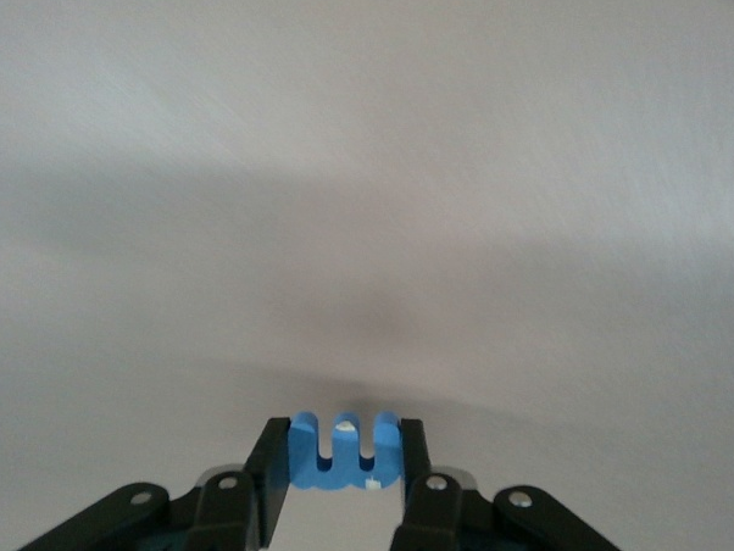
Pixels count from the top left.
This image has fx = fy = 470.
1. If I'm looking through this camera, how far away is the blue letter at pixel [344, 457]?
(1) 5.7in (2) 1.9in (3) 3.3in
1
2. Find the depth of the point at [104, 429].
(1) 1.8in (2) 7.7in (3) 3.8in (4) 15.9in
2
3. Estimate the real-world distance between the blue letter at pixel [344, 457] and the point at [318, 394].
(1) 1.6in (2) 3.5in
1
